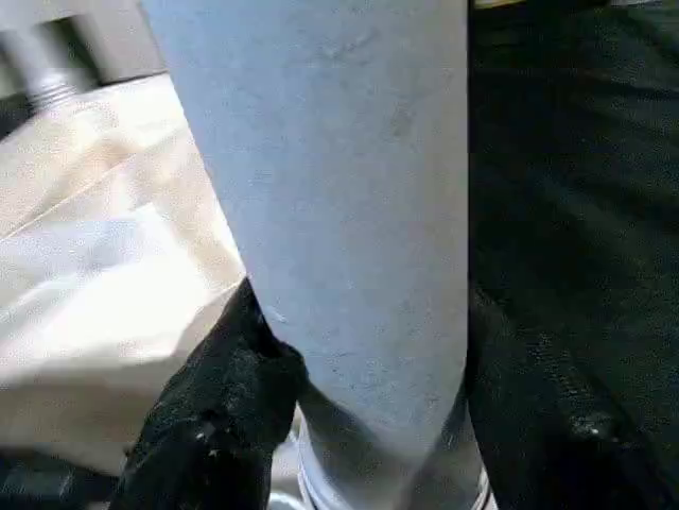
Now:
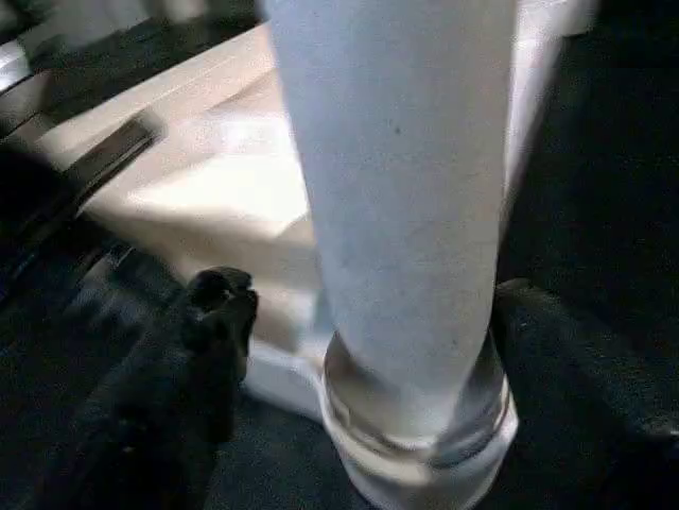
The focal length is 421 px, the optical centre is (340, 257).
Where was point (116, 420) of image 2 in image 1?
on the gripper
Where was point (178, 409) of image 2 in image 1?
on the gripper
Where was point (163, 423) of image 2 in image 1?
on the gripper
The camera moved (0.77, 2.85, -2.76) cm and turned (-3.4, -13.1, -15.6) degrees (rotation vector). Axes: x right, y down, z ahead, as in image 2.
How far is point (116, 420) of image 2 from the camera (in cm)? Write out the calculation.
In image 1: it moves with the camera, so can't triangulate
Estimated depth ≈ 5.5 cm
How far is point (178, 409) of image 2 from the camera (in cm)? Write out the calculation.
In image 1: it moves with the camera, so can't triangulate
Estimated depth ≈ 6.1 cm
